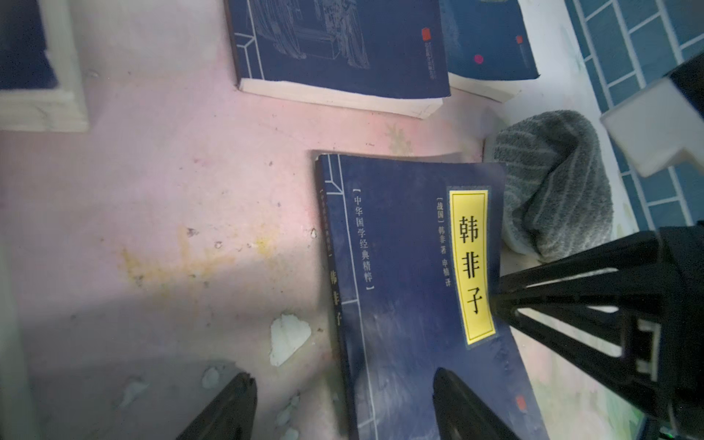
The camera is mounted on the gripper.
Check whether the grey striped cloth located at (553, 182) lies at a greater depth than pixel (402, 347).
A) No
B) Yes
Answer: B)
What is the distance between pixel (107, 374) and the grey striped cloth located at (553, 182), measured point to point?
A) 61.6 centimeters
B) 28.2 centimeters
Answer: B)
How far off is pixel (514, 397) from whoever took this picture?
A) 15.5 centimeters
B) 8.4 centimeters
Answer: A)
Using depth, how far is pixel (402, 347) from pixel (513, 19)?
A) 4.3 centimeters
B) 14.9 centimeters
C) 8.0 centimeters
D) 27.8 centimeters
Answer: D)
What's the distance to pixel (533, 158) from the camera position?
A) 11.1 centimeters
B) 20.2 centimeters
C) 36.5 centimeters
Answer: B)
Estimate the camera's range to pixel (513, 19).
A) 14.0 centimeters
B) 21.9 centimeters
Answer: B)
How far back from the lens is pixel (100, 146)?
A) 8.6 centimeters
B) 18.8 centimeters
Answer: A)
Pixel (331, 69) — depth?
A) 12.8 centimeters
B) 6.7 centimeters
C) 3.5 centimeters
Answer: A)
